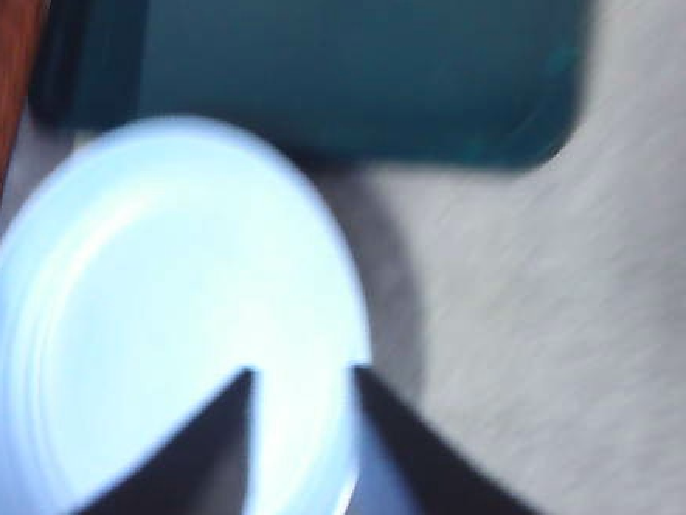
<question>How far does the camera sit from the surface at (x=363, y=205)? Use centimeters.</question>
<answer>Estimated at 26.1 cm.</answer>
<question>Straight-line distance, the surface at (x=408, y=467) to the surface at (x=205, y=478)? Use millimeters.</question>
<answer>About 28 mm.</answer>
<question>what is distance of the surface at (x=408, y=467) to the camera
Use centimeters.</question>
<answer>Close to 9.9 cm.</answer>
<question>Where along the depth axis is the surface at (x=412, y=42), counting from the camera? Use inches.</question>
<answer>Maybe 10.0 in.</answer>
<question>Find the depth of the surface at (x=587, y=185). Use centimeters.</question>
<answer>22.7 cm, roughly.</answer>
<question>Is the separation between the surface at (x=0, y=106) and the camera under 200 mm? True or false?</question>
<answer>false</answer>
